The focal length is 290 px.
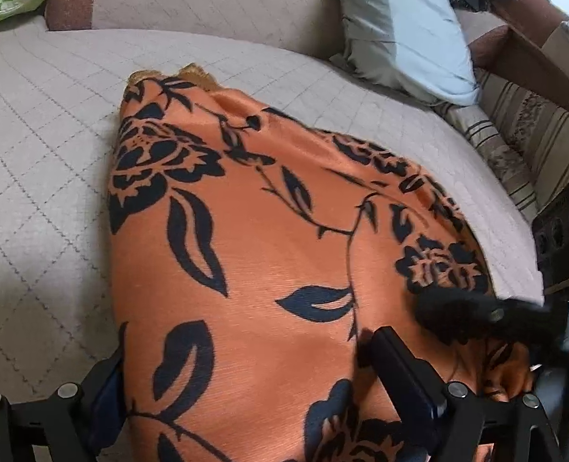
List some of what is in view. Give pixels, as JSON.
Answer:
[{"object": "grey pillow", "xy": [401, 8]}, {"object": "striped cover", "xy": [549, 146]}]

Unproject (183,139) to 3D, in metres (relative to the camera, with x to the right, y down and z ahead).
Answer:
(-0.045, -0.042, 0.122)

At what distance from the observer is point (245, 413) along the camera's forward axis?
67 millimetres

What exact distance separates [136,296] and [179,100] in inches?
4.30

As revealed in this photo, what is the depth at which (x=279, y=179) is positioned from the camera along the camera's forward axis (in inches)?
5.04

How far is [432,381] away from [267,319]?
56 millimetres

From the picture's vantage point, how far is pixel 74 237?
0.416ft

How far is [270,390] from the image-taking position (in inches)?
2.89

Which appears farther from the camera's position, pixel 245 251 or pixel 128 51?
pixel 128 51

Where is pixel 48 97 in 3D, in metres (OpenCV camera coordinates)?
(-0.202, -0.122, 0.173)

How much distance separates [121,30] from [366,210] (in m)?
0.43

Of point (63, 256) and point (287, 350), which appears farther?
point (63, 256)

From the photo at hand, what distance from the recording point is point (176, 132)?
4.93 inches

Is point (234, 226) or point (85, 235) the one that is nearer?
point (234, 226)

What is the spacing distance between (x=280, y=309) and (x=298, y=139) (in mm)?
108

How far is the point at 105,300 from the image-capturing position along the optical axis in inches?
4.65

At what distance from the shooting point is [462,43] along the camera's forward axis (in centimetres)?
47.5

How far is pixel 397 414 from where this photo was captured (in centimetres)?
8.3
